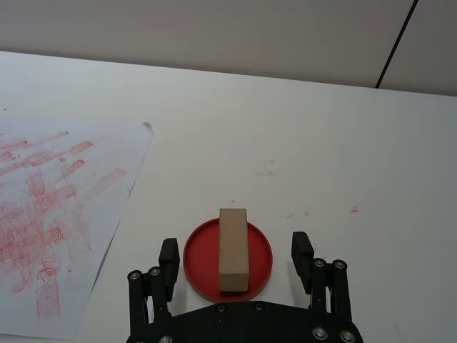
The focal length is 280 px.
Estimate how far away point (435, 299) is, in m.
0.195
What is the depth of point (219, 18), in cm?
34.9
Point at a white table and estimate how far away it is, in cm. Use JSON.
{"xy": [343, 143], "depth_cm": 30.6}
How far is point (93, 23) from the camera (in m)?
0.381
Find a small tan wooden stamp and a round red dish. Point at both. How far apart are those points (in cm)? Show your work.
Small tan wooden stamp: pixel (232, 249), depth ≈ 17.9 cm
Round red dish: pixel (261, 249), depth ≈ 21.2 cm
Offset across the image ≈ 2.4 cm
Depth offset = 21.2 - 17.9 = 3.3 cm
Total distance = sqrt(offset across the image^2 + depth offset^2) = sqrt(2.4^2 + 3.3^2) = 4.1 cm
